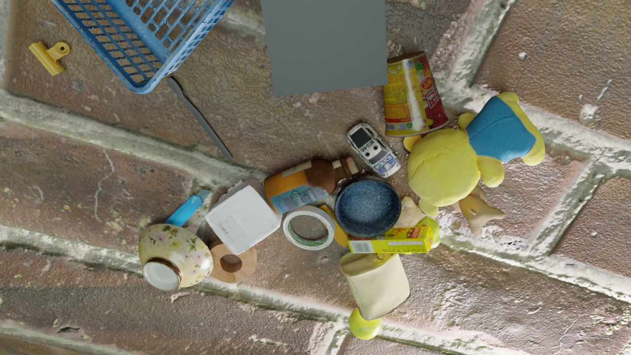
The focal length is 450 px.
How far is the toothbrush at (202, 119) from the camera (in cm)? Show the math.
Edges: (168, 77), (231, 158)
Actual size parallel to the image plane ≈ 16.9 cm
Size in the image = √((231 − 168)² + (158 − 77)²) = 103 px
Distance = focal length × actual size ÷ size in the image = 450 × 16.9 ÷ 103 = 73.8 cm
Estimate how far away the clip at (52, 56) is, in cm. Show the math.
Edges: (29, 48), (70, 49)
Actual size parallel to the image plane ≈ 6.3 cm
Size in the image = √((70 − 29)² + (49 − 48)²) = 41 px
Distance = focal length × actual size ÷ size in the image = 450 × 6.3 ÷ 41 = 69.1 cm
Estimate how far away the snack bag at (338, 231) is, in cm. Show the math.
Edges: (321, 205), (347, 246)
Actual size parallel to the image plane ≈ 9.0 cm
Size in the image = √((347 − 321)² + (246 − 205)²) = 49 px
Distance = focal length × actual size ÷ size in the image = 450 × 9.0 ÷ 49 = 82.7 cm
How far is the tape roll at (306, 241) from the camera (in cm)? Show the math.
Edges: (282, 227), (335, 227)
Actual size parallel to the image plane ≈ 9.6 cm
Size in the image = 335 − 282 = 53 px
Distance = focal length × actual size ÷ size in the image = 450 × 9.6 ÷ 53 = 81.5 cm
